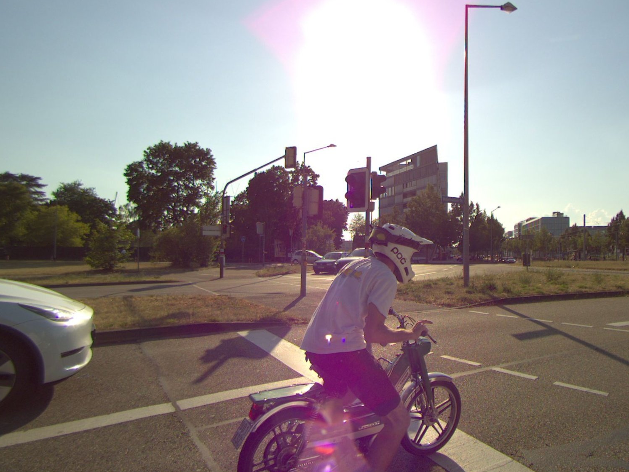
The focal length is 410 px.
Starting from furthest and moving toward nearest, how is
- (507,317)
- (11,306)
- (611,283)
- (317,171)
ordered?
(317,171), (611,283), (507,317), (11,306)

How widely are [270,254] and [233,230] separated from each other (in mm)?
7790

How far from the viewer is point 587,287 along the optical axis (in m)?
12.5

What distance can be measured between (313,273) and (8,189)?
8581 centimetres

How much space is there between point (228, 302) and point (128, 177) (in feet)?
225

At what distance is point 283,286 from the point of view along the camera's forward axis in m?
14.9

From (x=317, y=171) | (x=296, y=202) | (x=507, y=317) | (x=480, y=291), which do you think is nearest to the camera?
(x=507, y=317)

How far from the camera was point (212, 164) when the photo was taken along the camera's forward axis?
74.9 metres

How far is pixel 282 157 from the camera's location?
19416 mm

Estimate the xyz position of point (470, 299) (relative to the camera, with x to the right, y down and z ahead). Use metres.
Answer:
(4.04, 1.58, 10.44)

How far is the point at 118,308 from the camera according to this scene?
8724 millimetres

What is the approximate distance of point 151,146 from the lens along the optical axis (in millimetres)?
74325

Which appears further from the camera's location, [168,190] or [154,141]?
[154,141]

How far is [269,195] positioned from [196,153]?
1518cm

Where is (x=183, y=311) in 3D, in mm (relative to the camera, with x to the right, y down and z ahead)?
(-2494, 1395, 8138)

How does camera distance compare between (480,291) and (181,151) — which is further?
(181,151)

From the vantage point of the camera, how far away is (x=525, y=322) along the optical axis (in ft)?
24.8

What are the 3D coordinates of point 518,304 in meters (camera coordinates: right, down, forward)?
(5.04, 1.62, 9.89)

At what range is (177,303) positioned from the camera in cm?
945

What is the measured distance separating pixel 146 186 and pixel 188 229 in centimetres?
4400

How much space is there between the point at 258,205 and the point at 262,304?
58371 millimetres

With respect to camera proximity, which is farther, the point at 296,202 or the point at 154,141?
the point at 154,141

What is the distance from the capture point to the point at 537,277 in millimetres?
15757
